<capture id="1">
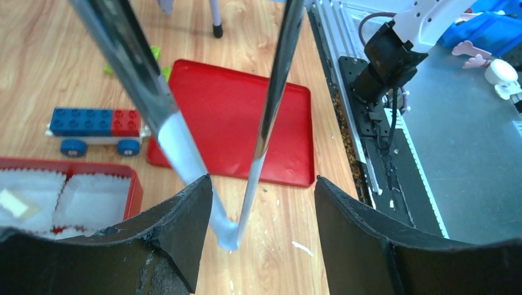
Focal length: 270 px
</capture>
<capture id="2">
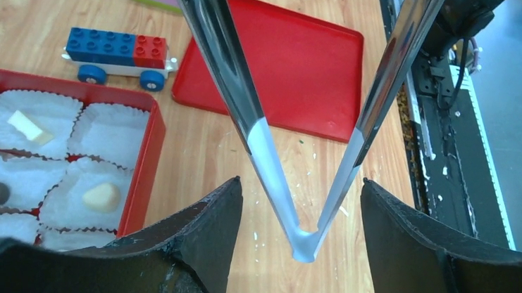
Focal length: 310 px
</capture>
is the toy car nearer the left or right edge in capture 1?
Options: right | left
left
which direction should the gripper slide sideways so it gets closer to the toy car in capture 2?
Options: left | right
left
